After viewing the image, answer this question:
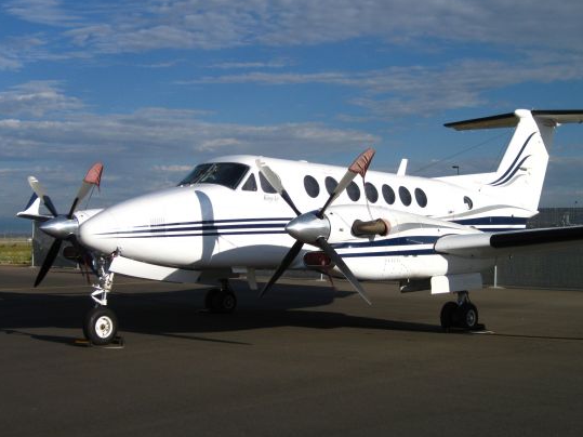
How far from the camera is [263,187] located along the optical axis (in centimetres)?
1305

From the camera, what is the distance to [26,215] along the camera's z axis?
15.2 metres

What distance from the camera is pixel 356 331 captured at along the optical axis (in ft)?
44.5

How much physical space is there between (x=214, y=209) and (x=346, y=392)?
5.10 metres

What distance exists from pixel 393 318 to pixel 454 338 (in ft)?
11.0

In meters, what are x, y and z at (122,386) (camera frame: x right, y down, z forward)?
(-1.89, 1.88, 8.30)

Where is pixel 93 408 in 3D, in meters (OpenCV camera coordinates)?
(-1.93, 1.85, 7.25)

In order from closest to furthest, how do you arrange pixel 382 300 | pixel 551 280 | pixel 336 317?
pixel 336 317
pixel 382 300
pixel 551 280

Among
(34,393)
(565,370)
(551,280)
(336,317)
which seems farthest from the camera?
(551,280)

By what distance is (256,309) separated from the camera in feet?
57.9

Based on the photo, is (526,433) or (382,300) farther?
(382,300)

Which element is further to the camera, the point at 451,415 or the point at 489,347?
the point at 489,347

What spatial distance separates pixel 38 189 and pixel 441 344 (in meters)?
7.53

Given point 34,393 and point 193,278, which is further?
point 193,278

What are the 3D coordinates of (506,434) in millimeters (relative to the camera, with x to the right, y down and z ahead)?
(1824, 1829, 6301)

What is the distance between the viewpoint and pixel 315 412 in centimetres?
707

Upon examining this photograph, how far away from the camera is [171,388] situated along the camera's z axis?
8.20 metres

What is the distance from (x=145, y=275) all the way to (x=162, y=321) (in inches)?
117

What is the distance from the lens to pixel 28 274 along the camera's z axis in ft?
107

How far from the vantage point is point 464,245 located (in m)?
13.1

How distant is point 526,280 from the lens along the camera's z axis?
24805mm

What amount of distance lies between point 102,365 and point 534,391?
17.6 ft

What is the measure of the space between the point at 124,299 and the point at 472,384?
13.7 meters
